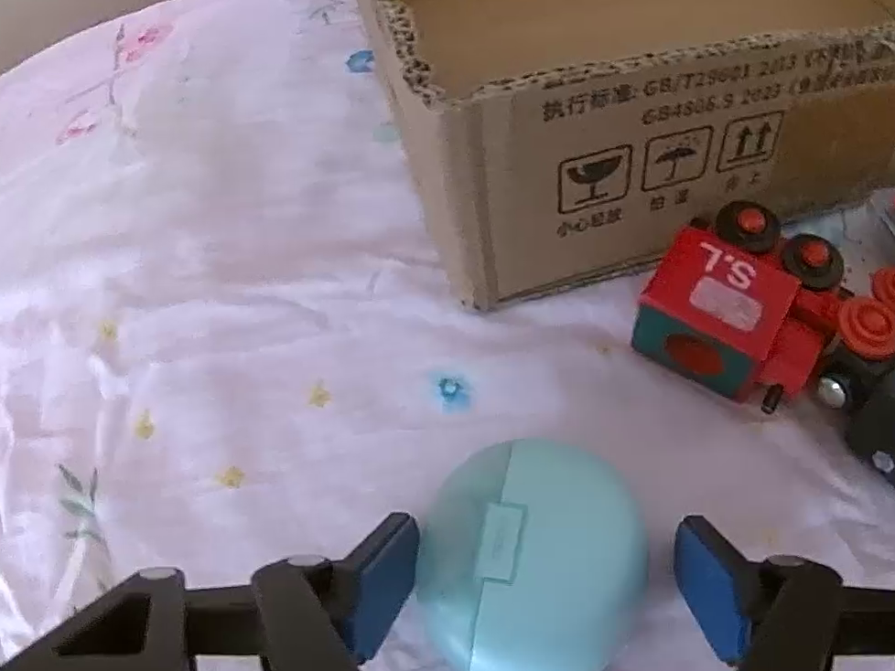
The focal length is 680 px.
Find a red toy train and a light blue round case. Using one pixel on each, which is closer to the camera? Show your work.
Red toy train: at (749, 315), depth ≈ 16.5 cm
Light blue round case: at (534, 576), depth ≈ 13.0 cm
Depths: 13.0 < 16.5
Closer: light blue round case
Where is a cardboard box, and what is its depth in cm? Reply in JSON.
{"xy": [739, 135], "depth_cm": 17.2}
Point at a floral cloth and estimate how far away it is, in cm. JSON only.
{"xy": [101, 302], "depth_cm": 19.4}
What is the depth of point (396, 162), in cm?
23.2
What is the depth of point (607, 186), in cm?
17.0
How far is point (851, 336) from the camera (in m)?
0.160
